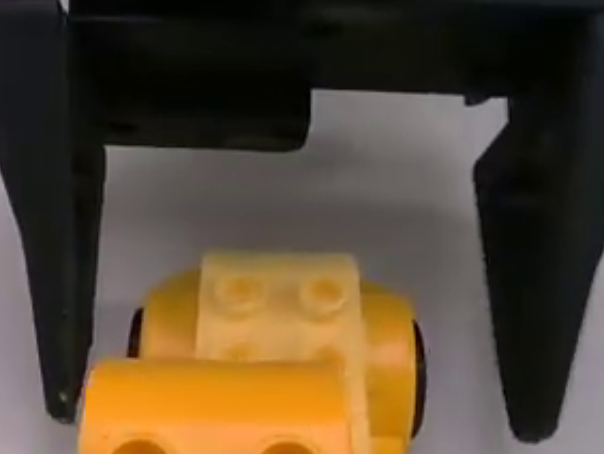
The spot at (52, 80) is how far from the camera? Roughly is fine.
15 cm
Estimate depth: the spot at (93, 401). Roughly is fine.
9 cm
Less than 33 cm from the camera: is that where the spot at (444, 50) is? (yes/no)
yes
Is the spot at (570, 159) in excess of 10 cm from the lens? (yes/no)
yes
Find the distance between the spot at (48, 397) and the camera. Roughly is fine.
15 cm
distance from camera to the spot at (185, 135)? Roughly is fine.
20 cm
